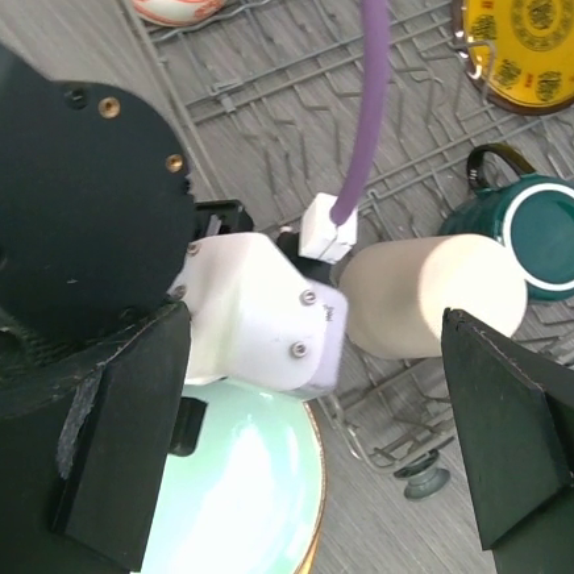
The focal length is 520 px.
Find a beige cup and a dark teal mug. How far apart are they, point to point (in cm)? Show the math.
Beige cup: pixel (398, 285), depth ≈ 27.4 cm
Dark teal mug: pixel (541, 217), depth ≈ 32.5 cm
Gap across the image ≈ 10.6 cm
Depth gap = 32.5 - 27.4 = 5.1 cm
Total distance = √(gap across the image² + depth gap²) = √(10.6² + 5.1²) = 11.8 cm
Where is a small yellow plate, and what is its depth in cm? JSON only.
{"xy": [548, 1], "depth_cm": 37.8}
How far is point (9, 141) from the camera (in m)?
0.10
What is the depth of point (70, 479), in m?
0.08
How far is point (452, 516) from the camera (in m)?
0.37
